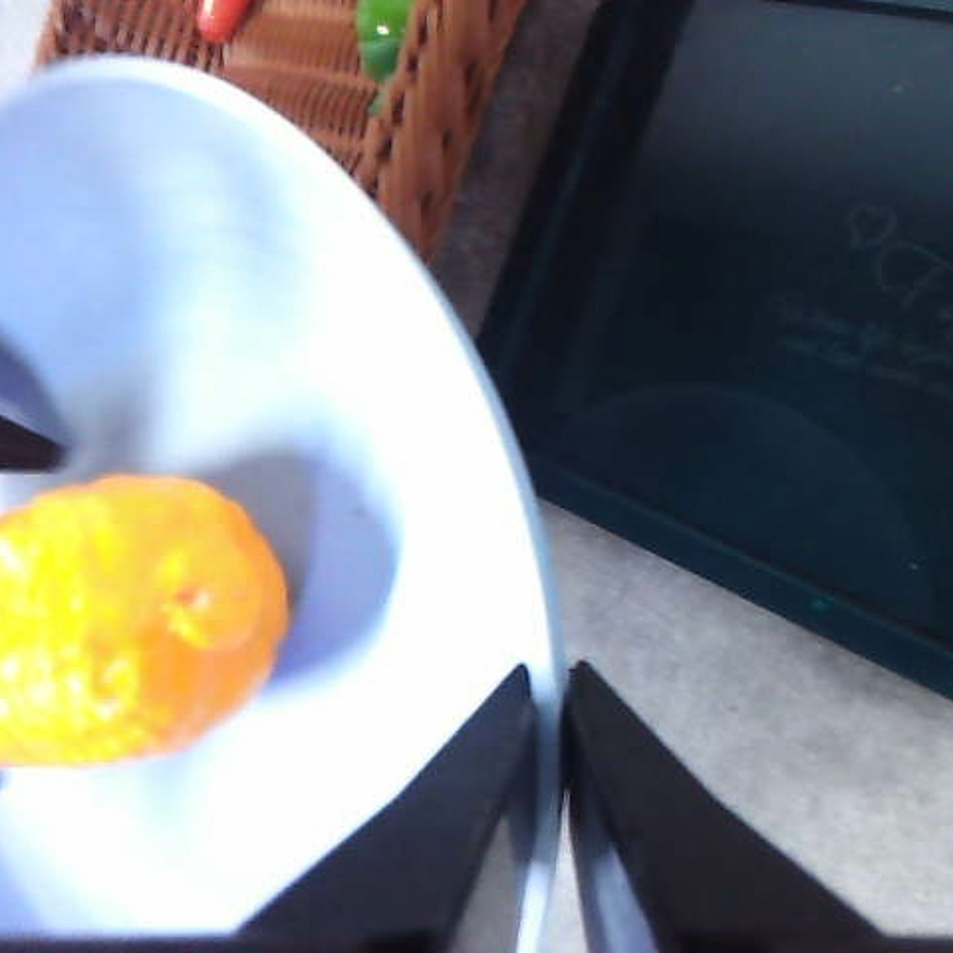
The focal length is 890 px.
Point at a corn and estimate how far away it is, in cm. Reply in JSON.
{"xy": [86, 626], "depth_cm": 13.6}
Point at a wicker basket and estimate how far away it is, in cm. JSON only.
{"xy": [435, 102], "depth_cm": 25.1}
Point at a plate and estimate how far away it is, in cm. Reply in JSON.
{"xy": [197, 298], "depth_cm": 15.9}
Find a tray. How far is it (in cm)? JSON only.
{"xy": [850, 358], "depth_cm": 22.8}
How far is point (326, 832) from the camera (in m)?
0.154
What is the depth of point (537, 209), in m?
0.284
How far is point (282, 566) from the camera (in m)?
0.162
